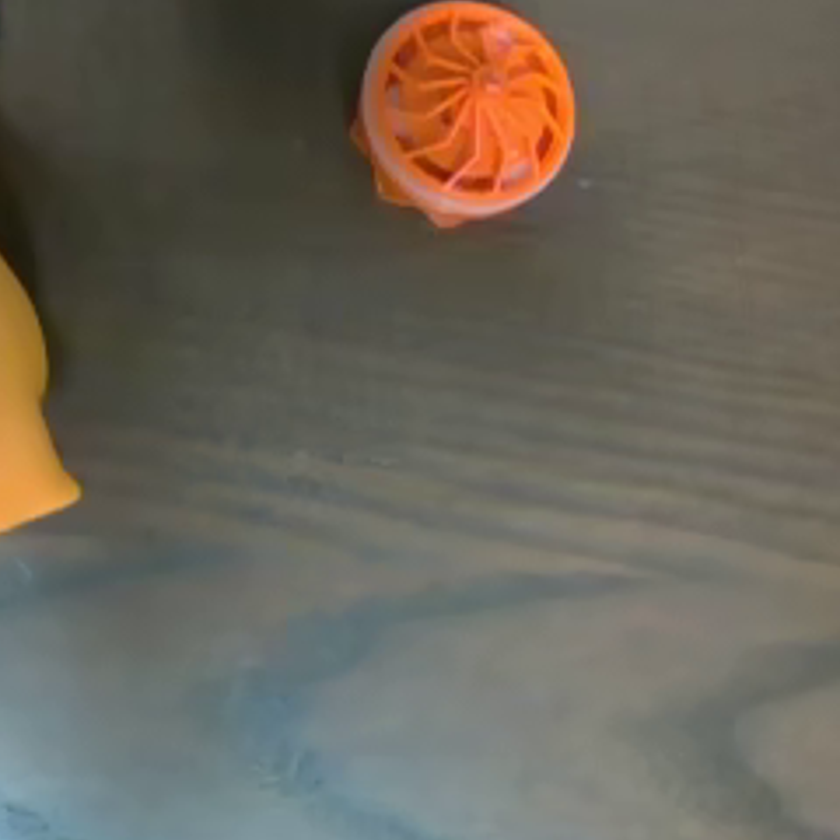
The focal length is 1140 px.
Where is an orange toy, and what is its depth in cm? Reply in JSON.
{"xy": [463, 124], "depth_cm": 26.4}
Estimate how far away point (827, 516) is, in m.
0.298
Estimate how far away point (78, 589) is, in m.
0.250
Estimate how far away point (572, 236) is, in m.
0.295
